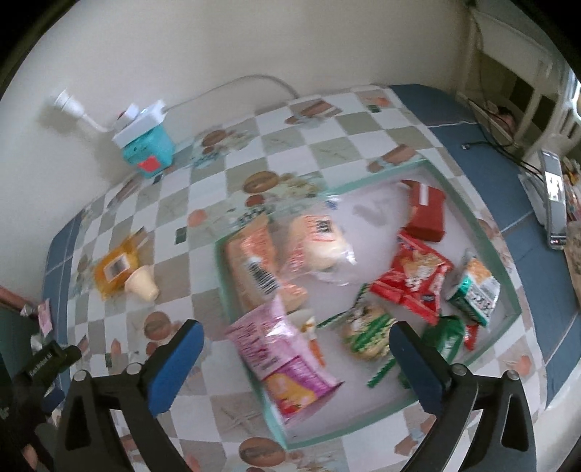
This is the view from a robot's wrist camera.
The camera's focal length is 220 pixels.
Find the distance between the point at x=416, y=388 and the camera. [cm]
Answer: 6.9 cm.
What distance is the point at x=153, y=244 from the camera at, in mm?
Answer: 294 mm.
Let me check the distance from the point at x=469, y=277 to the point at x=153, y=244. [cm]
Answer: 41.1 cm.
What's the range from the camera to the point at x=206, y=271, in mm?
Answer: 261 mm.
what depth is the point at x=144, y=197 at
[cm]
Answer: 34.5 cm.
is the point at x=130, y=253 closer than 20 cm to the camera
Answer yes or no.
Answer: No.
